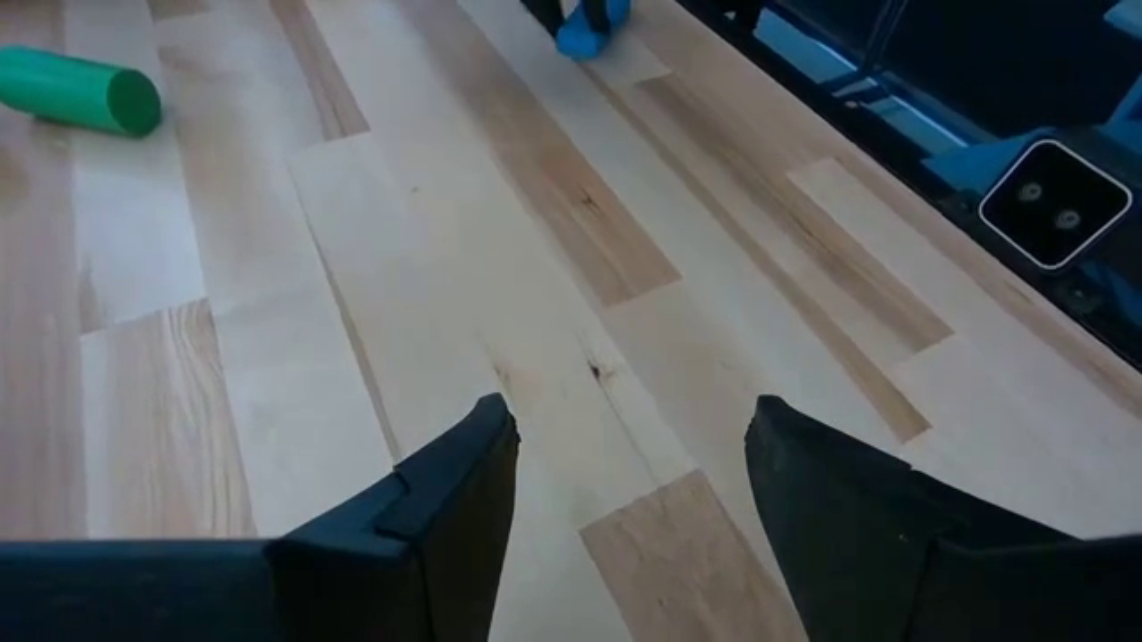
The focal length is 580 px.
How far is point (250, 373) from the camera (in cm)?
20.6
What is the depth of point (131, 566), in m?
0.035
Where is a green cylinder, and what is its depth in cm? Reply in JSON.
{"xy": [68, 90], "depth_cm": 25.9}
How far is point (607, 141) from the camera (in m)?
0.298
